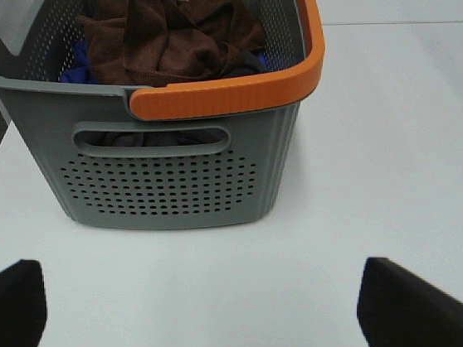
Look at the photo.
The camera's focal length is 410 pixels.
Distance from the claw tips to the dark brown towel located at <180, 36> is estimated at 15 inches.
